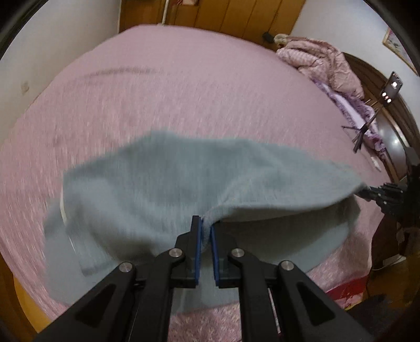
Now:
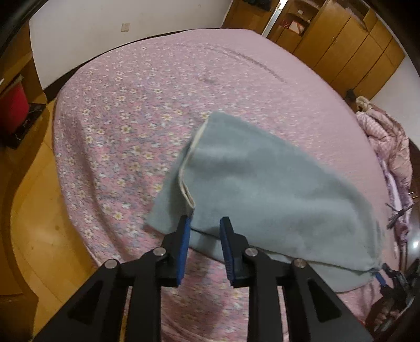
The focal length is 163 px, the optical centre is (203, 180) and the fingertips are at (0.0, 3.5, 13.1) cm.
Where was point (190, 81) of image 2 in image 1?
[41, 154]
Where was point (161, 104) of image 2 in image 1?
[26, 199]
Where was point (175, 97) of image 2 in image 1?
[32, 185]
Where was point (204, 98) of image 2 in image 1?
[50, 170]
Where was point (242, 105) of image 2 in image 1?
[81, 153]
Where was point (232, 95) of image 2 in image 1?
[74, 145]
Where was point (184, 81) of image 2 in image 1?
[37, 158]
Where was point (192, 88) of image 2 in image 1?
[42, 164]
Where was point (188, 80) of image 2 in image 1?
[40, 154]
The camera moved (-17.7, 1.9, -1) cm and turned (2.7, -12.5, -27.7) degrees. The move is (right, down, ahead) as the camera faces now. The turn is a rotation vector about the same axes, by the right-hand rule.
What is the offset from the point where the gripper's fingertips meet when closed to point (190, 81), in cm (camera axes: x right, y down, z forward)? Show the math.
In image 1: (41, 154)
Lens distortion: too large to triangulate
Depth by eye ≈ 25.4 cm
Right of the camera ≈ -2.3 cm
Down from the camera ≈ -18.0 cm
From the fingertips = (right, down, depth) - fingertips = (-2.3, -18.0, 25.4) - (0.0, 3.5, 13.1) = (-2.3, -21.5, 12.3) cm
Is that point where the fingertips would close? no
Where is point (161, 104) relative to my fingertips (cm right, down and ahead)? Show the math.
In image 1: (26, 199)
Lens distortion: too large to triangulate
Depth by eye ≈ 20.9 cm
Right of the camera ≈ -6.0 cm
Down from the camera ≈ -11.0 cm
From the fingertips = (right, down, depth) - fingertips = (-6.0, -11.0, 20.9) - (0.0, 3.5, 13.1) = (-6.0, -14.5, 7.8) cm
Is that point where the fingertips would close? no
